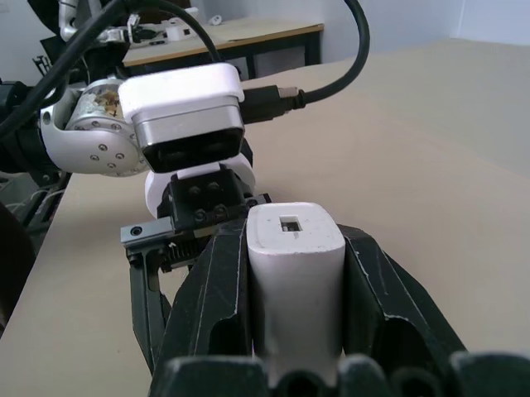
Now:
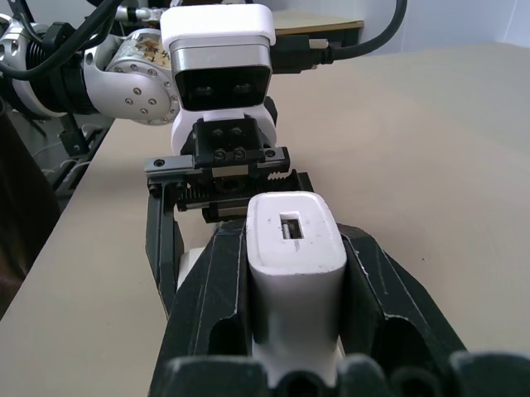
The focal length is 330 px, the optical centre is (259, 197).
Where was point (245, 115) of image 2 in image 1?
[221, 165]
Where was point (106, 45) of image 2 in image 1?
[63, 99]
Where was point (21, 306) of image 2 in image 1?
out of view
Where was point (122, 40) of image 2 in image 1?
[80, 93]
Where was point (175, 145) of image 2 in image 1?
[151, 204]
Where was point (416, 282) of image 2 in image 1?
on the gripper
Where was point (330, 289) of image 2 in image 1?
on the gripper
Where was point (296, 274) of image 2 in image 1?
moved
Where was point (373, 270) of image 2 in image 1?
on the gripper
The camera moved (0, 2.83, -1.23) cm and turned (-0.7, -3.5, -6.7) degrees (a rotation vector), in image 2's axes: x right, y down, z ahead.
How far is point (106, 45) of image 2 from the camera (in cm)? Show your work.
Match in image 1: (63, 99)
Lens distortion: small
With the camera's turn undone = (63, 99) rotated by (0.7, 3.5, 6.7) degrees = (101, 77)
Shift in y = 77 - 45 = 32 px
Pixels from centre = 77 - 197 = -120 px
Depth = (focal length × move down - pixels from centre × move ahead) / shift = (330 × 2.83 - (-120) × (-1.23)) / 32 = (933.9 - 147.6) / 32 = 786.3 / 32 = 24.6 cm
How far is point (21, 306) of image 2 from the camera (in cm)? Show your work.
Match in image 1: out of view, so can't triangulate
Depth by eye ≈ 20.6 cm
